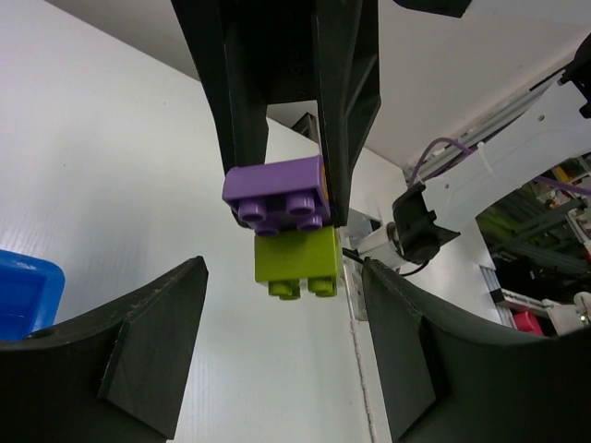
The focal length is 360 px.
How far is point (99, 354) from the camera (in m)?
0.072
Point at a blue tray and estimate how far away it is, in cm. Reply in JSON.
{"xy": [31, 281], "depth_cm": 22.8}
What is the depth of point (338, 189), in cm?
13.2
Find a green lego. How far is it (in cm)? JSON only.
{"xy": [288, 257], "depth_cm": 12.6}
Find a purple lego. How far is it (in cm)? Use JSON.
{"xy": [278, 197], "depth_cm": 11.6}
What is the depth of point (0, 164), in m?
0.316
